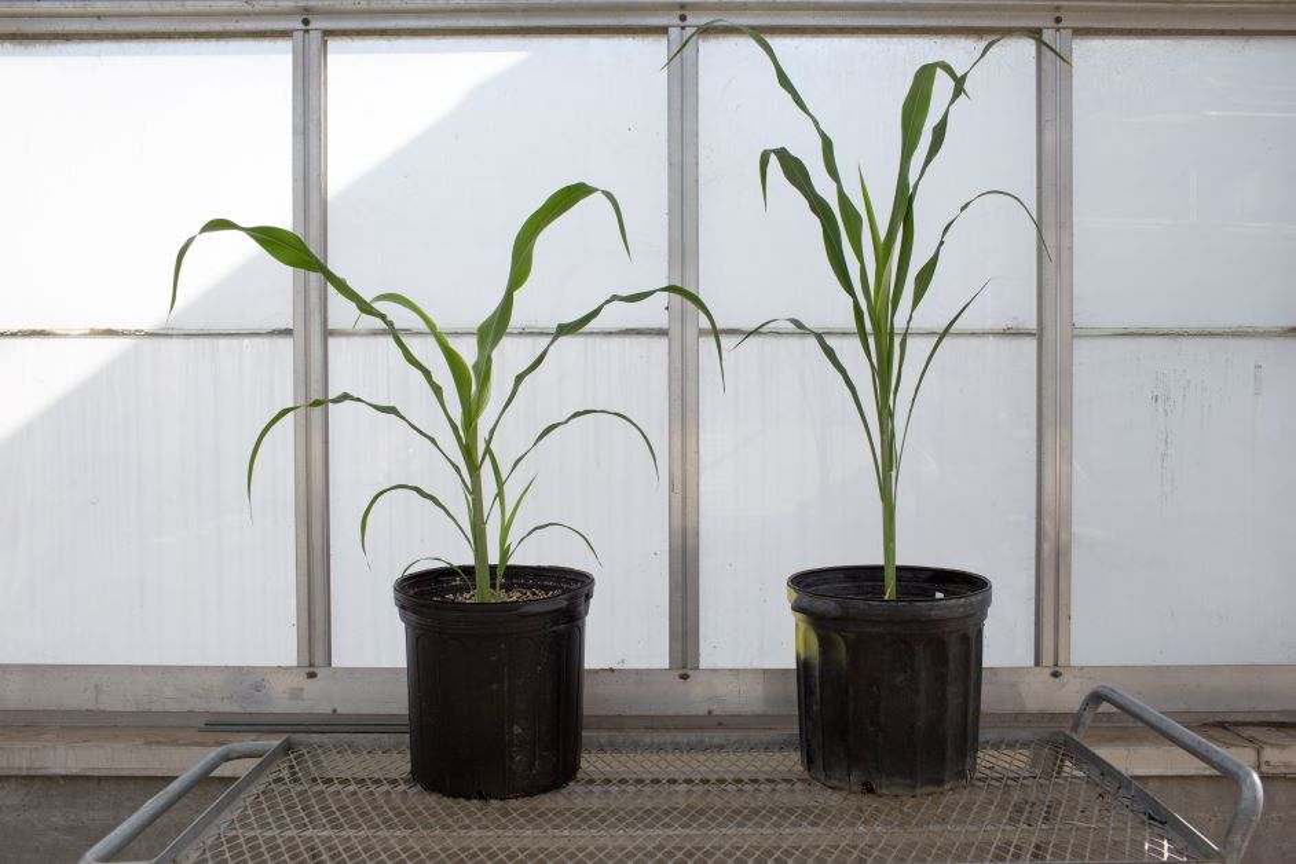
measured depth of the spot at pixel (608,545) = 180 centimetres.
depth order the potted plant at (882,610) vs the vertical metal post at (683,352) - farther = The vertical metal post.
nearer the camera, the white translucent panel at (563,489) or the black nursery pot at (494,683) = The black nursery pot.
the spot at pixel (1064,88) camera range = 177 centimetres.
